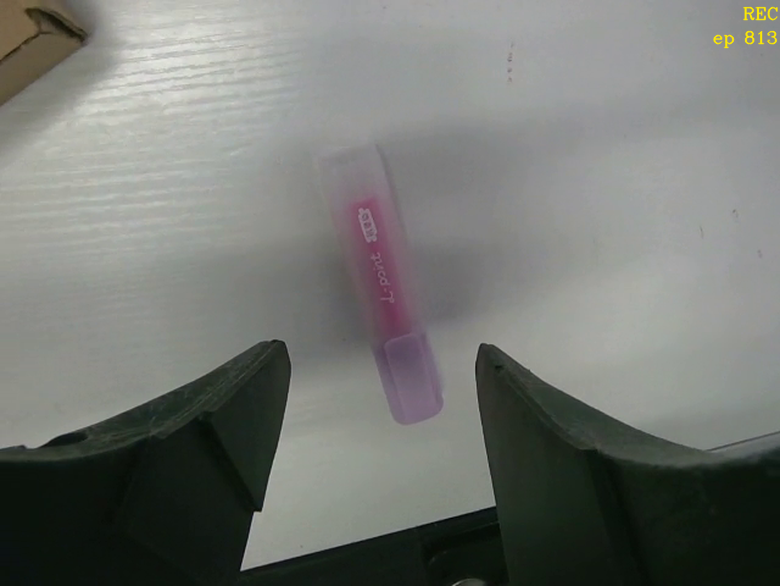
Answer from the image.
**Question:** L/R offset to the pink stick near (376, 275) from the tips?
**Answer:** left: 0.004 m

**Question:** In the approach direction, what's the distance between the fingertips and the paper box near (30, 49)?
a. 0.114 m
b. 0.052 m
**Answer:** b. 0.052 m

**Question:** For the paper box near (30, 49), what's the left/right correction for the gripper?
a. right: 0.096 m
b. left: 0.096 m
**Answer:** b. left: 0.096 m

